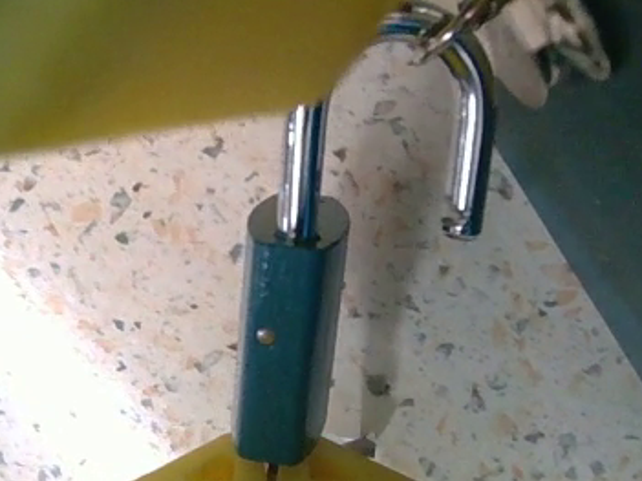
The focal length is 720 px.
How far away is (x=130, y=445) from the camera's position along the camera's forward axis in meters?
0.119

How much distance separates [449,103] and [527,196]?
1.9 cm

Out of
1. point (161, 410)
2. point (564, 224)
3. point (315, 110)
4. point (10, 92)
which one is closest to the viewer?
point (10, 92)

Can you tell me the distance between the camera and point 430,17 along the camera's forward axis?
7.0 centimetres

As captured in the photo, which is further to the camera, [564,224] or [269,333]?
[564,224]

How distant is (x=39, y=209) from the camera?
11.6 centimetres

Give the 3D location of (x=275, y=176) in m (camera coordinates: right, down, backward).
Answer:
(-0.007, -0.010, -0.114)

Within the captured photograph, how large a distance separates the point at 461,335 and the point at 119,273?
5.6 cm

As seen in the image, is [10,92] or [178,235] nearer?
[10,92]

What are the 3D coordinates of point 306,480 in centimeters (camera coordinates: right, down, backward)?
(-0.2, 2.6, -7.9)

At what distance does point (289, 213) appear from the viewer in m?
0.074

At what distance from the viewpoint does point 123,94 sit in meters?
0.034

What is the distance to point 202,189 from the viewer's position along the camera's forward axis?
0.115m

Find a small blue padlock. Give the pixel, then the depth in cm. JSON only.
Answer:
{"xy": [291, 342], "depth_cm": 7.5}

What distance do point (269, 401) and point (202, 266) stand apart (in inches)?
1.71

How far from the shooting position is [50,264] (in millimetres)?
117

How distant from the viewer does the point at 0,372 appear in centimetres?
11.9

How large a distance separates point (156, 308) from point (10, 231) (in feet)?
0.093
